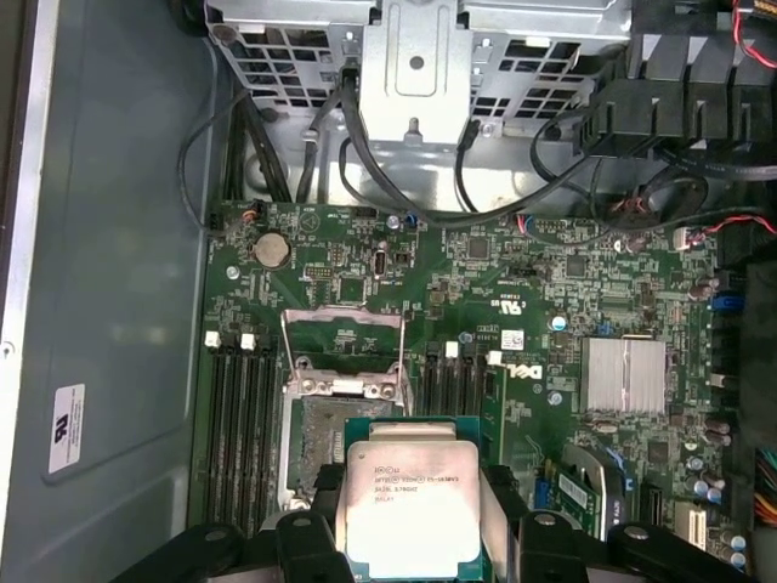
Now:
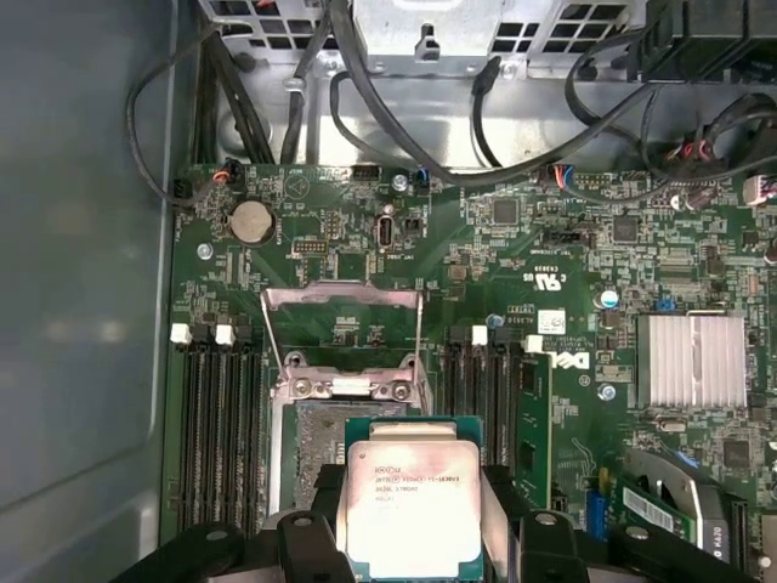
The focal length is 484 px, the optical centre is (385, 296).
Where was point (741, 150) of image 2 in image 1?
[672, 204]
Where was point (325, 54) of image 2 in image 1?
[337, 111]
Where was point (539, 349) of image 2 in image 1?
[498, 362]
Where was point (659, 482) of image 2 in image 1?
[583, 469]
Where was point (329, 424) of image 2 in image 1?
[329, 416]
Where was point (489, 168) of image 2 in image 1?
[467, 212]
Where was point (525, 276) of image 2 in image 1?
[492, 302]
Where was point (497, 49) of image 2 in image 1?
[476, 113]
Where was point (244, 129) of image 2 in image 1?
[267, 172]
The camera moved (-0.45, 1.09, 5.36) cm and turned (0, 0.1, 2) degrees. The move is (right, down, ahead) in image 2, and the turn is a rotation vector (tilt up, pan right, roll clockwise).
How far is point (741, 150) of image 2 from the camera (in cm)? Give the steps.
Same point in image 1: (672, 204)
Lens distortion: small
With the camera's turn undone = (672, 204) rotated by (0, -0.1, -2) degrees = (667, 194)
Shift in x = 667 − 741 = -74 px
Pixels from centre = 667 − 385 = 282 px
Depth = (focal length × move right − pixels from centre × move ahead) ÷ shift = (484 × (-0.45) − 282 × 5.36) ÷ (-74) = (-217.8 − 1511.52) ÷ (-74) = -1729.32 ÷ (-74) = 23.4 cm
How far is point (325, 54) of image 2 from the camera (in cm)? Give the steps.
Same point in image 1: (337, 111)
Lens distortion: small
With the camera's turn undone = (337, 111) rotated by (0, -0.1, -2) degrees = (330, 113)
Shift in y = 113 − 54 = 59 px
Pixels from centre = 113 − 296 = -183 px
Depth = (focal length × move down − pixels from centre × move ahead) ÷ shift = (484 × 1.09 − (-183) × 5.36) ÷ 59 = (527.56 − (-980.88)) ÷ 59 = 1508.44 ÷ 59 = 25.6 cm
